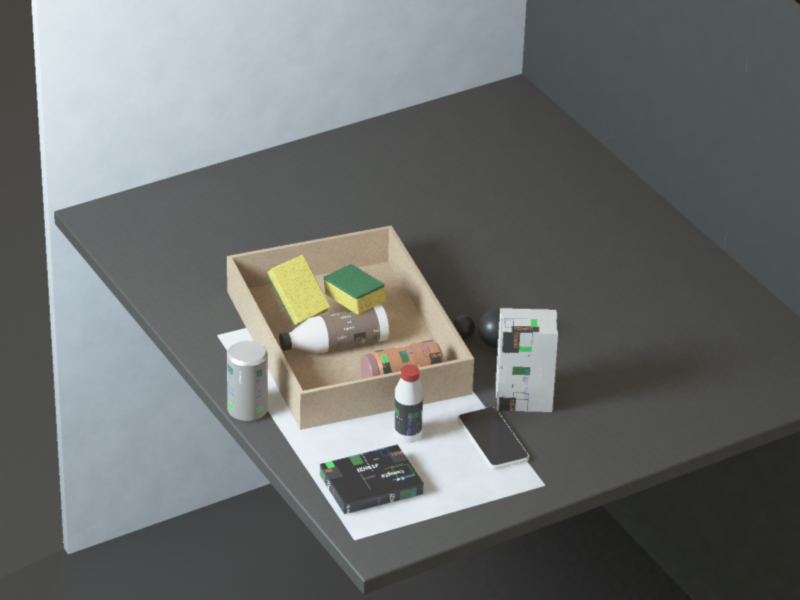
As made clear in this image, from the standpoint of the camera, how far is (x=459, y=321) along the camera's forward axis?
4.79 m

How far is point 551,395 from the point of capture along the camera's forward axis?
4.64m

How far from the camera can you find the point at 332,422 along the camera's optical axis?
4618 mm

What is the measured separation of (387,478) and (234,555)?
1166 mm

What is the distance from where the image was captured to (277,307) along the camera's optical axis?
191.51 inches

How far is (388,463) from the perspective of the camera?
450.2 cm

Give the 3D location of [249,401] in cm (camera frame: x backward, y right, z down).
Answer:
(-458.8, -24.4, 16.4)

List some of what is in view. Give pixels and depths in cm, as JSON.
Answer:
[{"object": "phone", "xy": [493, 438], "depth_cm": 458.6}, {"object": "bottle", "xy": [408, 406], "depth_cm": 453.8}]

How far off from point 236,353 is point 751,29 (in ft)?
3.38

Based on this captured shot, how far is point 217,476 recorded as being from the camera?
5665mm

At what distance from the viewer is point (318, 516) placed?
4.43 m

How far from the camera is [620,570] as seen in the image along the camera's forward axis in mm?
5570

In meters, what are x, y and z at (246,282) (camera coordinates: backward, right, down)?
(-4.898, -0.266, -0.030)

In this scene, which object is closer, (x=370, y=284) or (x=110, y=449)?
(x=370, y=284)

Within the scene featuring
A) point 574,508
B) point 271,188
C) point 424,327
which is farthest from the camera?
point 271,188

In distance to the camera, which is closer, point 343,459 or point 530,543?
point 343,459

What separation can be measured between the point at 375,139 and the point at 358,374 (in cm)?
72.0

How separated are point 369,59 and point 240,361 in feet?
3.07
